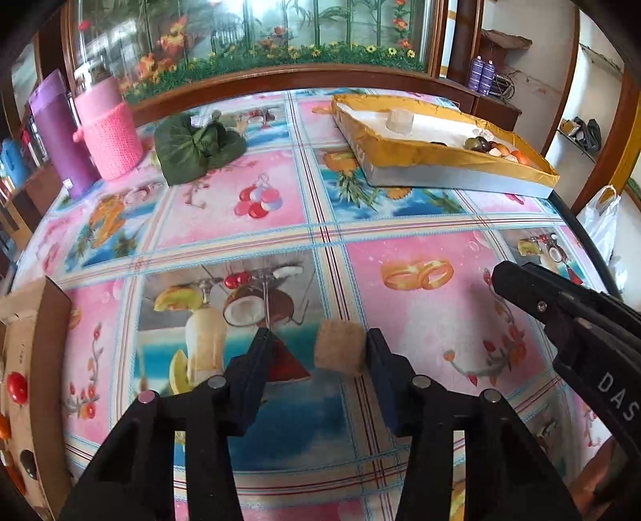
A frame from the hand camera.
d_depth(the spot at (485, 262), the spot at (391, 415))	9.1 centimeters.
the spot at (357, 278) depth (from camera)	15.1 centimeters.
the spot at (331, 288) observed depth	14.7 centimeters.
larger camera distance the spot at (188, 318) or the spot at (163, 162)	The spot at (163, 162).
